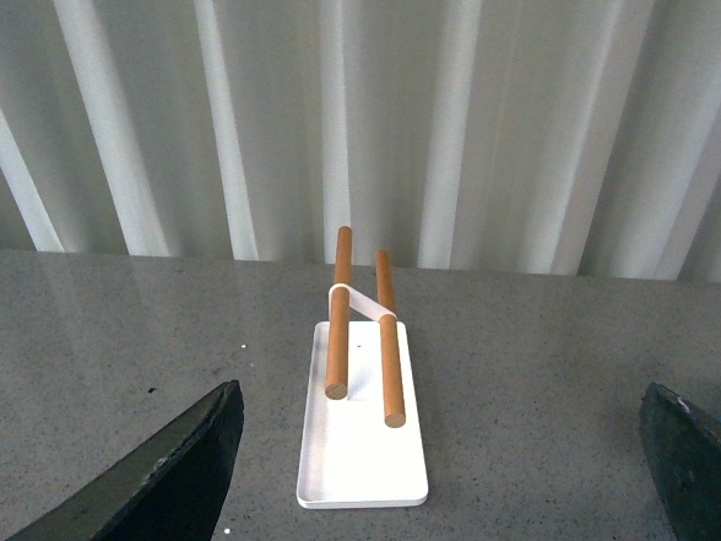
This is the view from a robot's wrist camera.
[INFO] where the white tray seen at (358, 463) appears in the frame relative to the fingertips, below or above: Below
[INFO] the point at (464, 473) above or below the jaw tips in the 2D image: Below
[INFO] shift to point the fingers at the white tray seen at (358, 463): Left: 3.8 centimeters, down: 26.9 centimeters
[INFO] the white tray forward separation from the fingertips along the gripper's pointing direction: 22.2 centimeters
